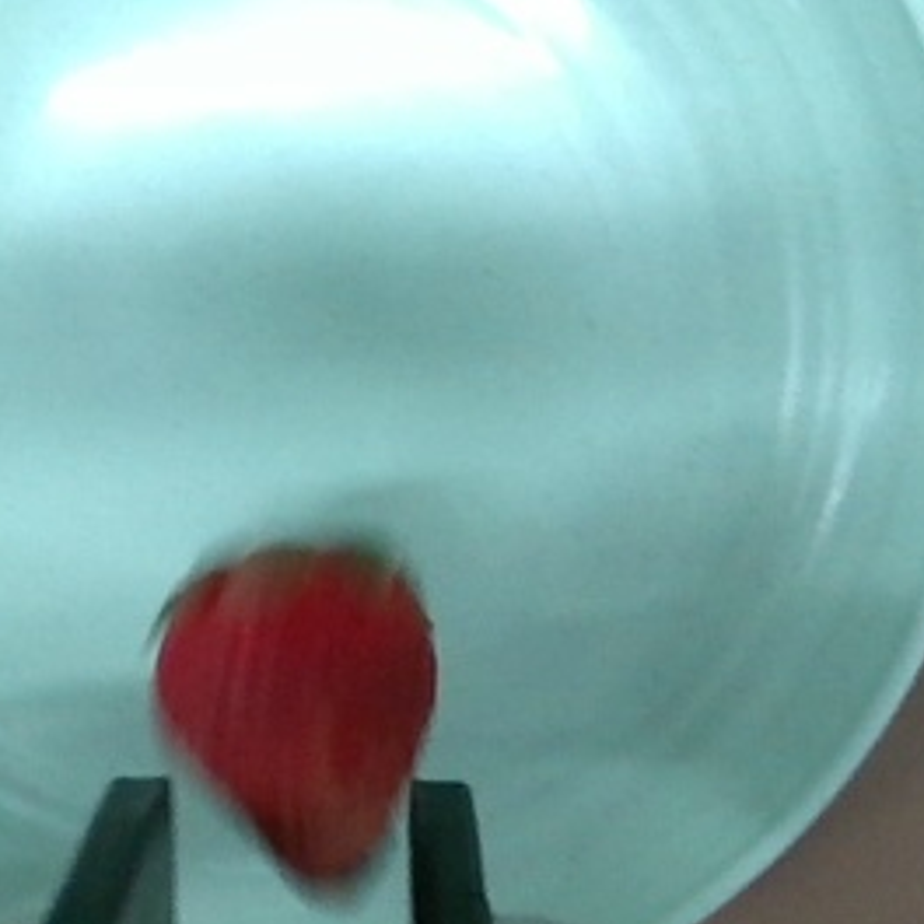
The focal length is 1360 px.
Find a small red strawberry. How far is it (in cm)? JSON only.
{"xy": [299, 649], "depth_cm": 15.7}
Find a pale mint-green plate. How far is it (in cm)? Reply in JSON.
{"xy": [222, 43], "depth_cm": 18.9}
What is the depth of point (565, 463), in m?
0.194
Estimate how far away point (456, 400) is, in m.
0.195
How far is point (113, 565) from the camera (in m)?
0.199
